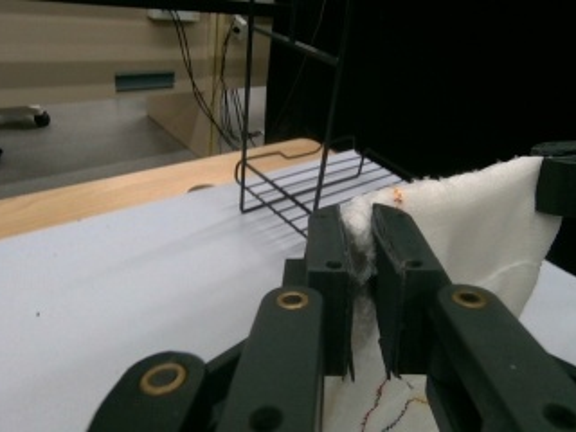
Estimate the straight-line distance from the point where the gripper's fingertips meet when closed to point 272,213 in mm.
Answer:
331

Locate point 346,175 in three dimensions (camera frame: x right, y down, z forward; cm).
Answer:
(8.3, -5.7, 54.3)

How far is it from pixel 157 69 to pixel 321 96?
59.3cm

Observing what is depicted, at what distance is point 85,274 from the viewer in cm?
32.5

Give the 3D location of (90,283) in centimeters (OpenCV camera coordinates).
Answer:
(-15.6, 5.4, 31.9)

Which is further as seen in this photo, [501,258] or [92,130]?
[92,130]

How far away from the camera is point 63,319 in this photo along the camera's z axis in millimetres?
287

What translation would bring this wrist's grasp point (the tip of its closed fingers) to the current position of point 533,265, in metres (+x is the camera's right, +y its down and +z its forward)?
(0.087, 0.015, 0.048)

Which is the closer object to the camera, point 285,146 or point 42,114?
point 285,146

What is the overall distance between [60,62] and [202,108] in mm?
512

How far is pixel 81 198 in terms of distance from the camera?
437 millimetres

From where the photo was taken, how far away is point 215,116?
5.387 ft

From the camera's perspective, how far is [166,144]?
6.020ft

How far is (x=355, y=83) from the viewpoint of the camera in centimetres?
148.4

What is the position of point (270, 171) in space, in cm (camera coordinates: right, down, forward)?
(-2.2, -5.8, 51.9)

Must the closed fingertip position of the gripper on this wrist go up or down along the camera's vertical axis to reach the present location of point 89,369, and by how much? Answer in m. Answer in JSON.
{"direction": "down", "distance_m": 0.093}

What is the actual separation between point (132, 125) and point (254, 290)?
5.993ft

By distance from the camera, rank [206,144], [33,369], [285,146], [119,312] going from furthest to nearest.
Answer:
[206,144]
[285,146]
[119,312]
[33,369]

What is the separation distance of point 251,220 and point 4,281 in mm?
215

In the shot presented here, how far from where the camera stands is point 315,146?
0.640m

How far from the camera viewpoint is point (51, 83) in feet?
4.076

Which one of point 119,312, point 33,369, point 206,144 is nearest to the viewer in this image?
point 33,369

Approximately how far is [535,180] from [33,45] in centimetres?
139.7

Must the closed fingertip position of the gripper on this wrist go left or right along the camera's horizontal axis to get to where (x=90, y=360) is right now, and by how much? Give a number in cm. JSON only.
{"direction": "left", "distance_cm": 14.7}

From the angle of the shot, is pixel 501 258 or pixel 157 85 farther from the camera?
pixel 157 85

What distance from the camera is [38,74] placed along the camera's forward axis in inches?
47.65

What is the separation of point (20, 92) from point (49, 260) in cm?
113.4
